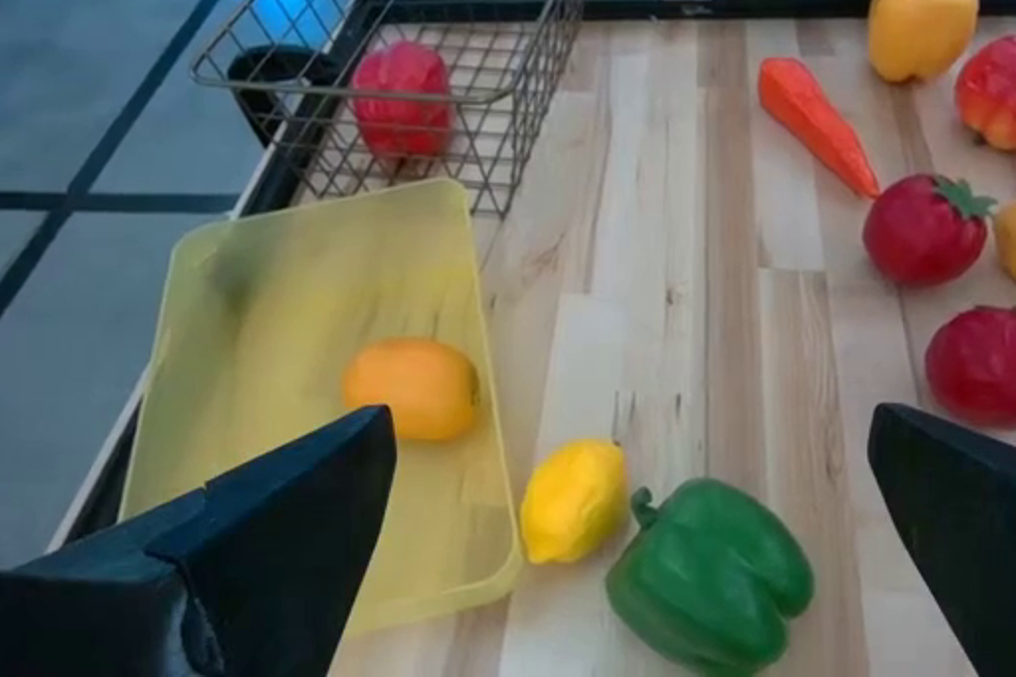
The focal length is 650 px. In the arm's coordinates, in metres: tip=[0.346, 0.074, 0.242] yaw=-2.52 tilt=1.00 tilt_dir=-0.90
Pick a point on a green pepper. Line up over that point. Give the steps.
Green pepper: pixel (713, 572)
Going straight down, the gripper lands: below the image
Offset right in the image ≈ 0.033 m
Offset up in the image ≈ 0.027 m
Image right, in the arm's axes = (cos(yaw), sin(yaw)) = (cos(-2.52), sin(-2.52)) = (-0.813, -0.582)
Image up, in the arm's axes = (-sin(yaw), cos(yaw)) = (0.582, -0.813)
Move = offset right × image right + offset up × image up = 0.033 × (-0.813, -0.582) + 0.027 × (0.582, -0.813) = (-0.011, -0.041) m
New position = tip + move = (0.346, 0.074) + (-0.011, -0.041) = (0.335, 0.033) m
Length of the move = √((-0.011)² + (-0.041)²) = 0.042 m
Lined up already (within 0.02 m)? 0.042 ≥ 0.02, so no
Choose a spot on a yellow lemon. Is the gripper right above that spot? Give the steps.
Yellow lemon: pixel (572, 499)
Going straight down, the gripper lands: below the image
Offset right in the image ≈ -0.028 m
Offset up in the image ≈ 0.071 m
Image right, in the arm's axes = (cos(yaw), sin(yaw)) = (cos(-2.52), sin(-2.52)) = (-0.813, -0.582)
Image up, in the arm's axes = (-sin(yaw), cos(yaw)) = (0.582, -0.813)
Move = offset right × image right + offset up × image up = -0.028 × (-0.813, -0.582) + 0.071 × (0.582, -0.813) = (0.064, -0.041) m
New position = tip + move = (0.346, 0.074) + (0.064, -0.041) = (0.410, 0.033) m
Length of the move = √(0.064² + (-0.041)²) = 0.076 m
Lined up (within 0.02 m)? 0.076 ≥ 0.02, so no
